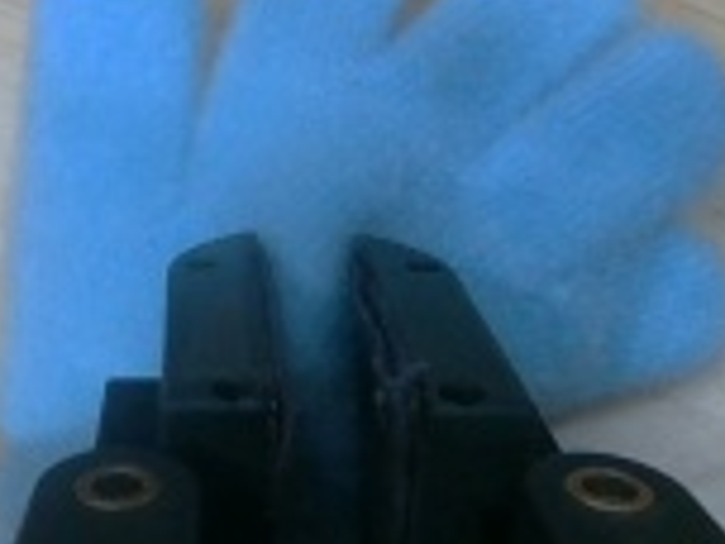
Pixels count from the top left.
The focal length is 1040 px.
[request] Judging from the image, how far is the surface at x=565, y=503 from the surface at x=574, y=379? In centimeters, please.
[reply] 3.6
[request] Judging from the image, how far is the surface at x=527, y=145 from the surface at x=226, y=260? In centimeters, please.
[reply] 3.7
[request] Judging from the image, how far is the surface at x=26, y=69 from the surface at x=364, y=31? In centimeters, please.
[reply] 5.4
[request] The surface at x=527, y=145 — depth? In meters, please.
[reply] 0.116
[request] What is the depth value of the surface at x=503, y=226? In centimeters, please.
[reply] 11.2
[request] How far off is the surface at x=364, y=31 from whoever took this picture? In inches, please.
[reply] 5.0
